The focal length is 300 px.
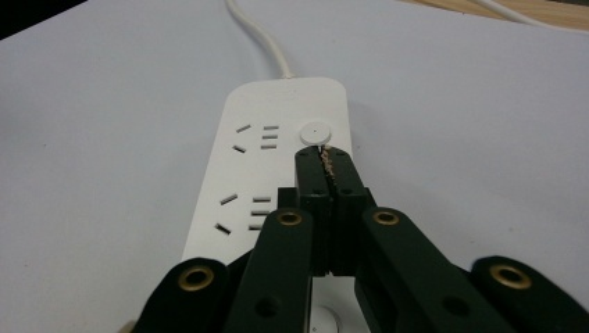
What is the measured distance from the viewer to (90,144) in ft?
0.70

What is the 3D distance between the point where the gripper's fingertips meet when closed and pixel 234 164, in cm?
4.5

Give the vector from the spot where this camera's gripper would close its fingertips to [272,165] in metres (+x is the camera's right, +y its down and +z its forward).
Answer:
(-0.018, -0.007, 0.022)

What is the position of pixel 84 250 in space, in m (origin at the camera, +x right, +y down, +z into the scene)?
(-0.109, 0.044, 0.156)

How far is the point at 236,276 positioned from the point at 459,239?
0.11 metres

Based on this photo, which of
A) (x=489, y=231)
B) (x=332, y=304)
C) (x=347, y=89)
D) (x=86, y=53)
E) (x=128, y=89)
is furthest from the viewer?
(x=86, y=53)

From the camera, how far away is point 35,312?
137 mm

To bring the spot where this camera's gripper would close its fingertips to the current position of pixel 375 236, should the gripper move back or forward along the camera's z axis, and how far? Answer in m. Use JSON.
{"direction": "back", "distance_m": 0.047}

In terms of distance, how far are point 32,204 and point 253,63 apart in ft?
0.60

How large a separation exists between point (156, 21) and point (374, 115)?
0.30 meters

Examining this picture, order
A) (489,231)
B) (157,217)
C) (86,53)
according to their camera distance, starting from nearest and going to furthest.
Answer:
(489,231), (157,217), (86,53)

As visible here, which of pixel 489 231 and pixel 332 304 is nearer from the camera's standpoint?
pixel 332 304

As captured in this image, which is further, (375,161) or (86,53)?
(86,53)

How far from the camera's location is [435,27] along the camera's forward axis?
262 mm

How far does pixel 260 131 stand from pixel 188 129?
83mm

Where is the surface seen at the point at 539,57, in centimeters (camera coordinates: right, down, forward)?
(17.7, -7.9, 21.6)

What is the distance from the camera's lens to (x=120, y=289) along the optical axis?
0.457 feet

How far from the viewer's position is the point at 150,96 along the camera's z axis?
245 mm

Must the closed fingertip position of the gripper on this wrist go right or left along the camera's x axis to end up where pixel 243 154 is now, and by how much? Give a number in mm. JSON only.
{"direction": "left", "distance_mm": 32}

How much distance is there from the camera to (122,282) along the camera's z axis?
14.2 cm

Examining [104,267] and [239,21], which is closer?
[104,267]

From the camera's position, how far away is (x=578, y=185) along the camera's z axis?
146 millimetres

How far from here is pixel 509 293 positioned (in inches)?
2.09

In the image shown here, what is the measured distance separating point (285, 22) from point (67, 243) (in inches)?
10.26

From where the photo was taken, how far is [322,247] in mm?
81

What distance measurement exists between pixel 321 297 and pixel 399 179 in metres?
0.08

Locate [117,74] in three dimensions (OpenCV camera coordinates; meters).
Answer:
(-0.163, -0.085, 0.276)
